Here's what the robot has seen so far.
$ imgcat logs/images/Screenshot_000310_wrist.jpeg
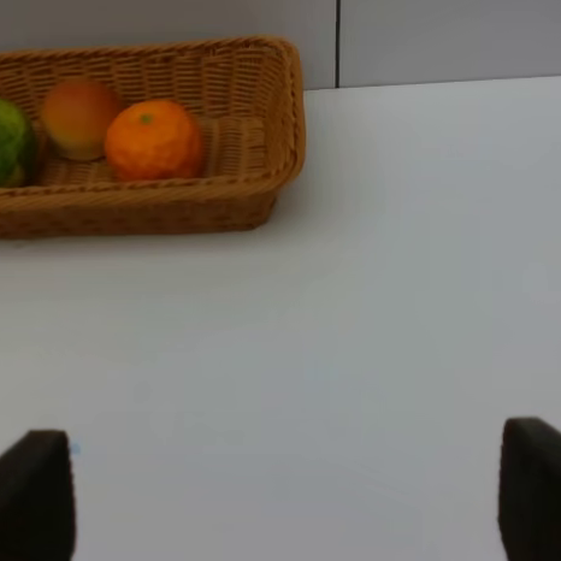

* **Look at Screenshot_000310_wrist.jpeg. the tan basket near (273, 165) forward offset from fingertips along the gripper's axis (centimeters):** 43
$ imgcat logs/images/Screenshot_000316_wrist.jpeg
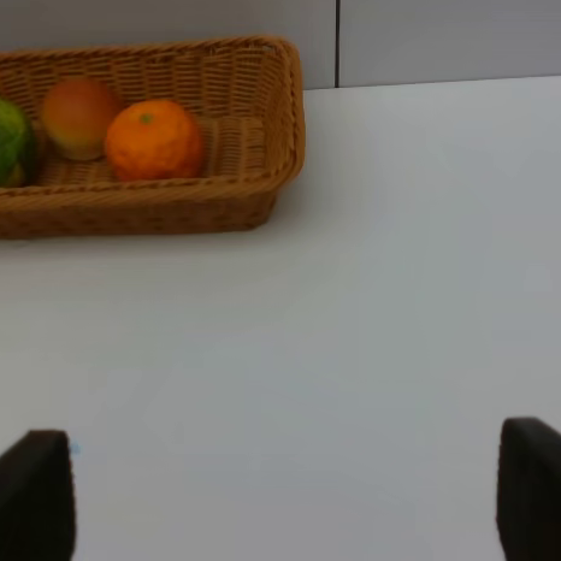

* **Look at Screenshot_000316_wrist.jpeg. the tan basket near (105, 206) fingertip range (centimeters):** 40
